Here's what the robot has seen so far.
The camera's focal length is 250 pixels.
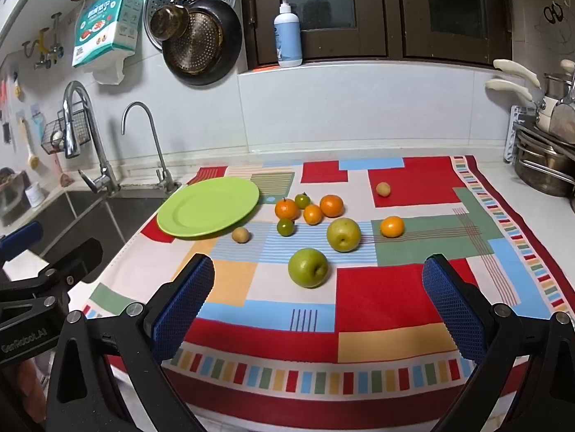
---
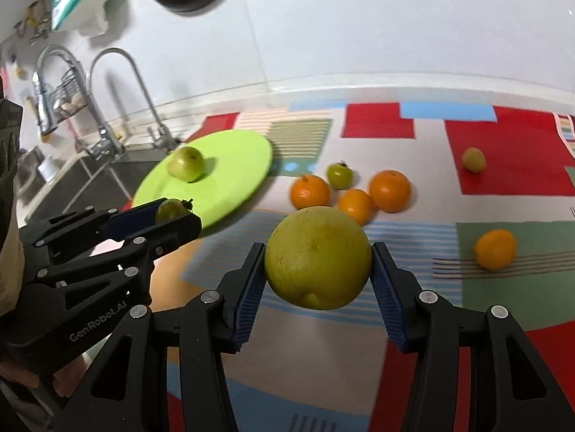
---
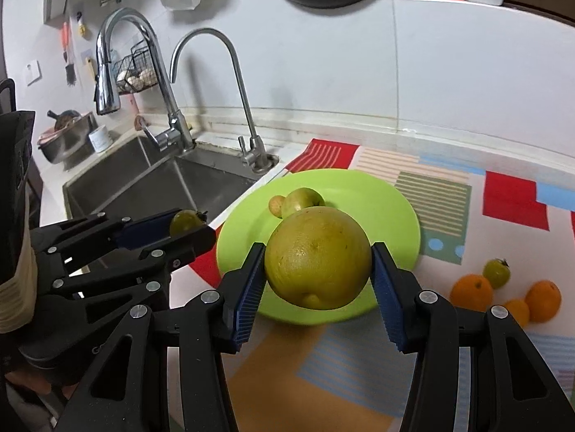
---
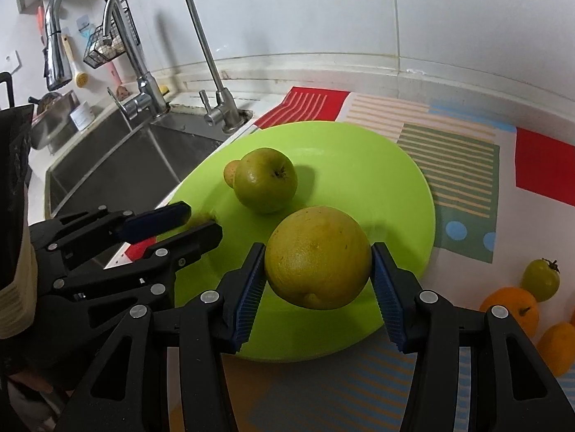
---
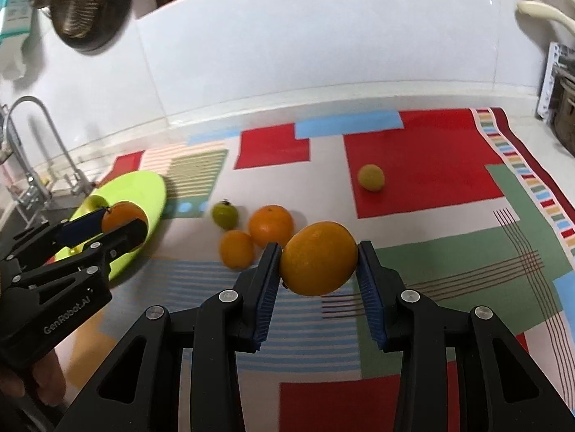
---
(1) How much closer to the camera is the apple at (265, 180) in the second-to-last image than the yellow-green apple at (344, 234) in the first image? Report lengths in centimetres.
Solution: 16.7 cm.
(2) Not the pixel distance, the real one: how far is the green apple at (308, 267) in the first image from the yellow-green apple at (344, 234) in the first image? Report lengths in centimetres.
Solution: 7.7 cm.
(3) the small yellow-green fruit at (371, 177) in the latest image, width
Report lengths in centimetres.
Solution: 3.0 cm.
